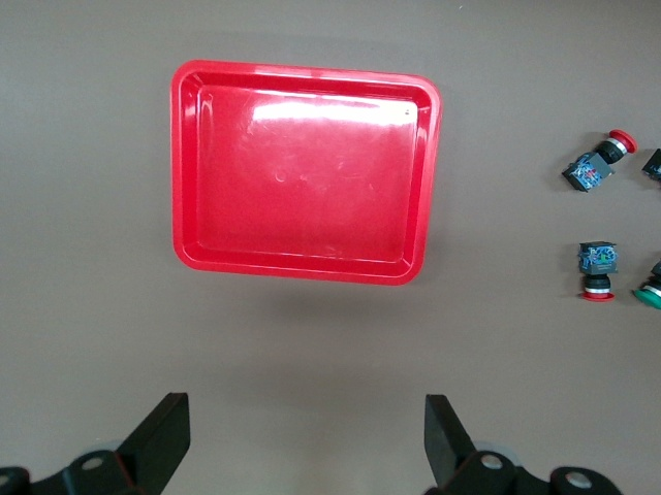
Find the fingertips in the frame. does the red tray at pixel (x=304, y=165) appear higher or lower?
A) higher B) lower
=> A)
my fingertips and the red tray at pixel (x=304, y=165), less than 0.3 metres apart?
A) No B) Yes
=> A)
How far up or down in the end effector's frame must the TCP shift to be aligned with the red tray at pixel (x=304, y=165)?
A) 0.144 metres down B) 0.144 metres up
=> B)
